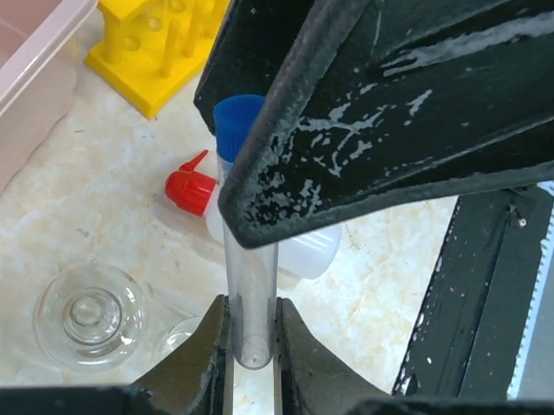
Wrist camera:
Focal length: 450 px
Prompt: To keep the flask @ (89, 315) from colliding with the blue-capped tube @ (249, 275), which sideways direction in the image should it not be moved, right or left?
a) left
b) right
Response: b

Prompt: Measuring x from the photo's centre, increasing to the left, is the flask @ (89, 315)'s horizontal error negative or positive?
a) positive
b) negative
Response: a

